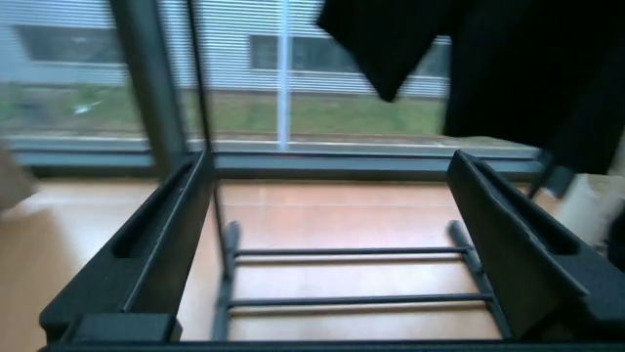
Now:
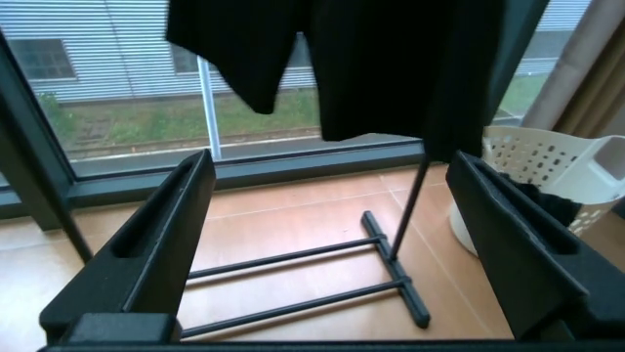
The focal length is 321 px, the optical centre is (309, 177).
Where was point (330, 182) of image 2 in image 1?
[414, 187]
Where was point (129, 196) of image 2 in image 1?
[228, 173]
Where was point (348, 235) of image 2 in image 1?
[433, 241]
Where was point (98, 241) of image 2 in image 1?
hidden
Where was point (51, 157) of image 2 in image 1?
[171, 129]
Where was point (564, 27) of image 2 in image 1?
out of view
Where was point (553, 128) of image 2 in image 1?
out of view
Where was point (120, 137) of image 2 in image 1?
[230, 118]
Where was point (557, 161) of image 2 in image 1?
out of view
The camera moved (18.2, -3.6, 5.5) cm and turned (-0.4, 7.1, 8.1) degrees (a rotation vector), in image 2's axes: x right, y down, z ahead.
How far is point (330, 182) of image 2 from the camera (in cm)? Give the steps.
In image 1: (414, 187)
Lens distortion: small
Without the rotation = (414, 187) rotated by (0.4, -7.1, -8.1) degrees = (372, 173)
Disparity in x = 372 - 330 = 42 px
Pixels from centre = 372 - 309 = 63 px
Depth = (focal length × move right - pixels from centre × move ahead) / disparity = (321 × 18.2 - 63 × 5.5) / 42 = (5842.2 - 346.5) / 42 = 5495.7 / 42 = 130.8 cm
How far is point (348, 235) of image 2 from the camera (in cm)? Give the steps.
In image 1: (433, 241)
Lens distortion: small
Without the rotation = (433, 241) rotated by (0.4, -7.1, -8.1) degrees = (396, 222)
Disparity in x = 396 - 348 = 48 px
Pixels from centre = 396 - 309 = 87 px
Depth = (focal length × move right - pixels from centre × move ahead) / disparity = (321 × 18.2 - 87 × 5.5) / 48 = (5842.2 - 478.5) / 48 = 5363.7 / 48 = 111.7 cm
